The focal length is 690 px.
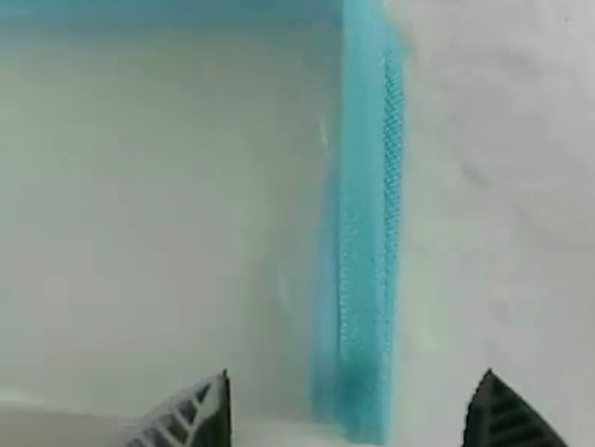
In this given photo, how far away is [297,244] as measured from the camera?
197 millimetres

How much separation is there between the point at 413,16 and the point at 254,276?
3.33 inches

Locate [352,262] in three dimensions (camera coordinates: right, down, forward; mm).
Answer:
(15, 10, 185)

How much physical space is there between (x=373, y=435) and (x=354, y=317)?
3.4 cm

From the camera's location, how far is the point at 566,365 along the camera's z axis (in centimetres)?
18.2

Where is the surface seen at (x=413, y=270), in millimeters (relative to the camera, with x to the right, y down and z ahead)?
(32, 13, 190)

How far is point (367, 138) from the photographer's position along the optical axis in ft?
0.605

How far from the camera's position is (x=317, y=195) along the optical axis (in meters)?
0.197

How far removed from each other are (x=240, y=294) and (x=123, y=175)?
52 millimetres

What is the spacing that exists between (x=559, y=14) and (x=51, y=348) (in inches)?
6.81

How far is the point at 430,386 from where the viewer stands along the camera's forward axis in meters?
0.188

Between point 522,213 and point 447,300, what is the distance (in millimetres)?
30

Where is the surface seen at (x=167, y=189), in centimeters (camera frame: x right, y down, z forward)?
(-3.9, -1.0, 20.6)

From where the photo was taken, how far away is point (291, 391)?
19.5 centimetres

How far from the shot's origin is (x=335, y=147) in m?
0.197

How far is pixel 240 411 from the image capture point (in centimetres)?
19.7

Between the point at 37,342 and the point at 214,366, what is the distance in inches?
2.27

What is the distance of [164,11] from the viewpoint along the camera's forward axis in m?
0.209
